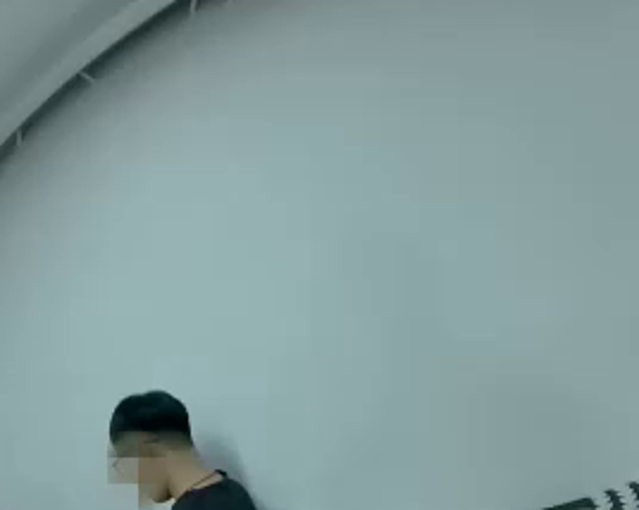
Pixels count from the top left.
**ok so the spot at (358, 96) and the white wall located at (461, 225), which one is further away from the camera in this shot**
spot at (358, 96)

**What's nearer the camera in this picture, the spot at (318, 272) or the spot at (346, 413)?**
spot at (346, 413)

